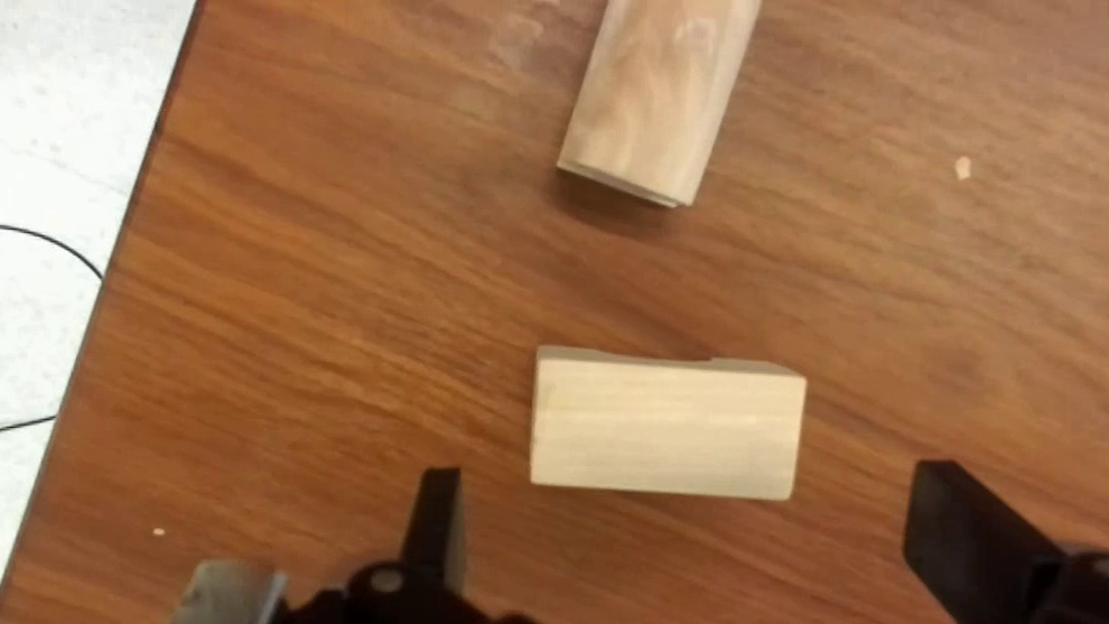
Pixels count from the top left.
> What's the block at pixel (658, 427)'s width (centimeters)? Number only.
2.9
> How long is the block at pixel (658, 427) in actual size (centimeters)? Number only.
5.9
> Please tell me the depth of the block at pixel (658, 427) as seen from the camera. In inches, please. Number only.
7.2
